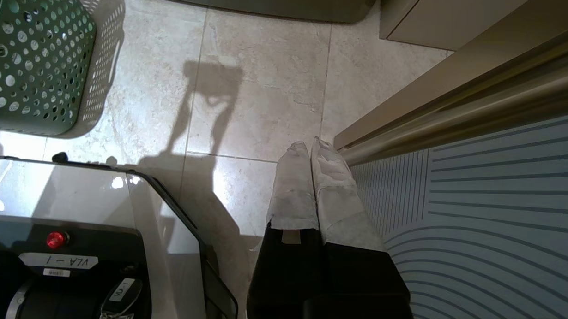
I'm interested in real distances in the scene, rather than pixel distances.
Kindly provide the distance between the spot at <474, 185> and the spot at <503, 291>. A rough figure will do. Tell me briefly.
Roughly 0.09 metres.
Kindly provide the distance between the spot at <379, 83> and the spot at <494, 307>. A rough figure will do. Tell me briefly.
Roughly 0.68 metres.
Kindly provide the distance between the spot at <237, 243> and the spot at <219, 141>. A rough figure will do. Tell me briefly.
Roughly 0.26 metres.
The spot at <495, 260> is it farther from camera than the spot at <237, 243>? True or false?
False.
